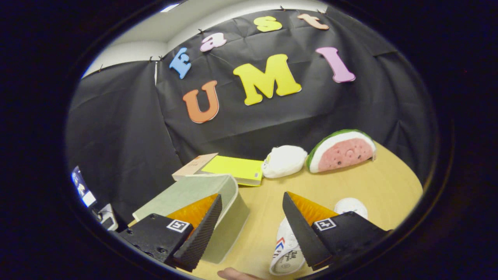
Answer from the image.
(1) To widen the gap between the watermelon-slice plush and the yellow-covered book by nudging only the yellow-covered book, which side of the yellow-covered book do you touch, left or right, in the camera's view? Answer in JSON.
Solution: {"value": "right"}
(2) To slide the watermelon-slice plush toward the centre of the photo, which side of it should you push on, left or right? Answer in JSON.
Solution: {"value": "right"}
